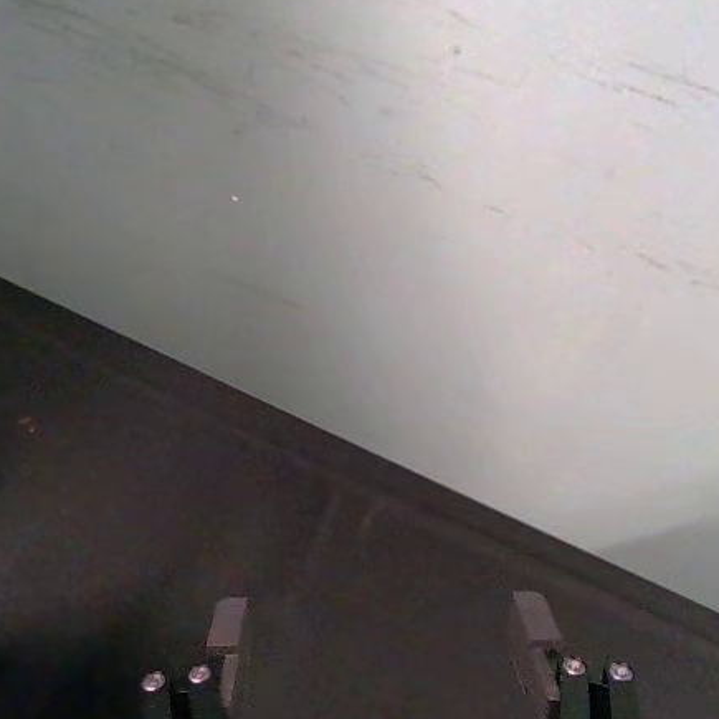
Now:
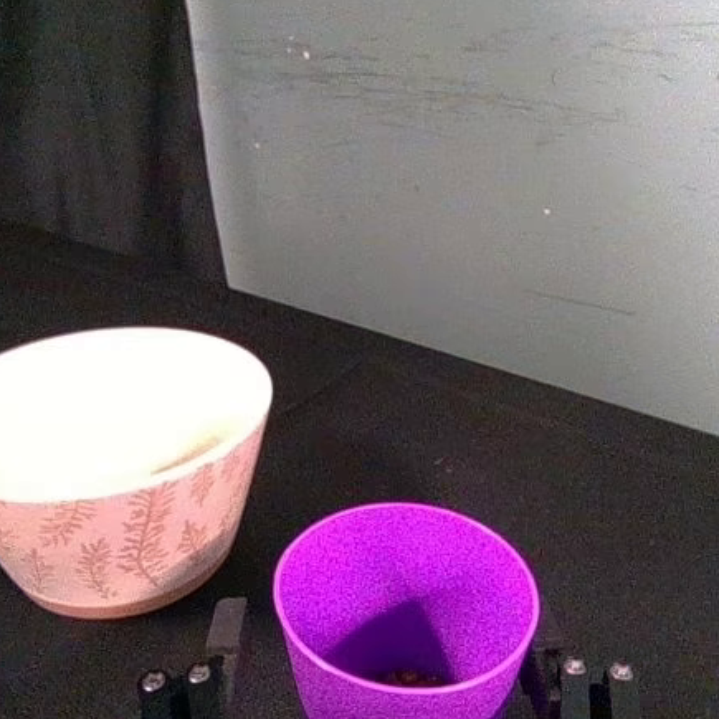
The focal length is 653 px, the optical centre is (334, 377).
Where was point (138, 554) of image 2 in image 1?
out of view
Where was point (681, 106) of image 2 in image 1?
[353, 128]
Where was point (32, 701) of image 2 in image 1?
out of view
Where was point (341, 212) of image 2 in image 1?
[31, 154]
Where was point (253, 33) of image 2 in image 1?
out of view
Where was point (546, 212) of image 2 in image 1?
[234, 199]
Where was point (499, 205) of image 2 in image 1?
[192, 183]
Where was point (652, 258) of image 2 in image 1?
[318, 259]
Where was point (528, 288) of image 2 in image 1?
[211, 268]
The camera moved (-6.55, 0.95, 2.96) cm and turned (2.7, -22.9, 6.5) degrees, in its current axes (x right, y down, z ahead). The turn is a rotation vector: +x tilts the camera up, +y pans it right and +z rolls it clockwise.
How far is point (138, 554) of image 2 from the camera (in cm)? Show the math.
Match in image 1: out of view, so can't triangulate
Depth by eye ≈ 22.7 cm
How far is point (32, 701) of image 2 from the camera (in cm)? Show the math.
Match in image 1: out of view, so can't triangulate
Depth by eye ≈ 23.5 cm
